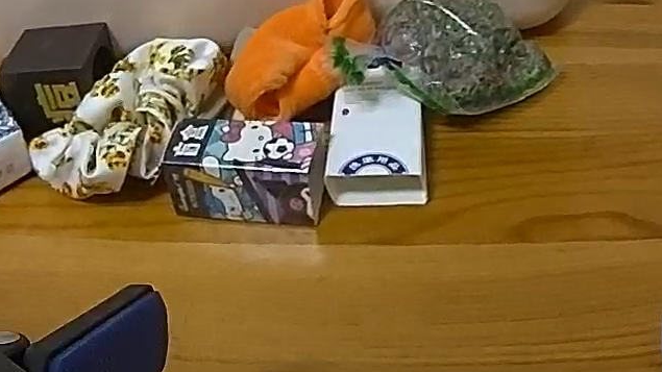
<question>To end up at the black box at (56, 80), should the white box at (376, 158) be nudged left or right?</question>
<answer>Left.</answer>
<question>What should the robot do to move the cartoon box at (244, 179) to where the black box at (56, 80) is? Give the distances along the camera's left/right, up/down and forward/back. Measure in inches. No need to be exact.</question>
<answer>Left: 3 in, up: 1 in and forward: 1 in.</answer>
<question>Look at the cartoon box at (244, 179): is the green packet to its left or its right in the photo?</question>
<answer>Right.</answer>
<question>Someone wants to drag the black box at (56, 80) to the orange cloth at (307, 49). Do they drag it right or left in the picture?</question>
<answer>Right.</answer>
